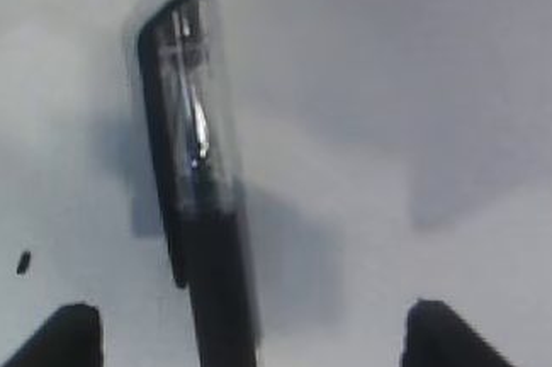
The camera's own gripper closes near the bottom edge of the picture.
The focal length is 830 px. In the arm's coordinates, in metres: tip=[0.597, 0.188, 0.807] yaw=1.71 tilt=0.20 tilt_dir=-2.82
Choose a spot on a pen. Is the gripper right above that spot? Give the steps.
Pen: at (191, 128)
Spot straight below the gripper: (257, 301)
Error right in the image: about -0.012 m
Error up in the image: about 0.031 m
Image right, in the arm's axes = (cos(yaw), sin(yaw)) = (cos(1.71), sin(1.71)) = (-0.139, 0.990)
Image up, in the arm's axes = (-sin(yaw), cos(yaw)) = (-0.990, -0.139)
Move = error right * image right + error up * image up = -0.012 * (-0.139, 0.990) + 0.031 * (-0.990, -0.139) = (-0.029, -0.016) m
Goal = tip + move = (0.597, 0.188) + (-0.029, -0.016) = (0.568, 0.172) m
Distance to move = sqrt((-0.029)^2 + (-0.016)^2) = 0.033 m
Lined up (within 0.02 m)? 0.033 >= 0.02, so no
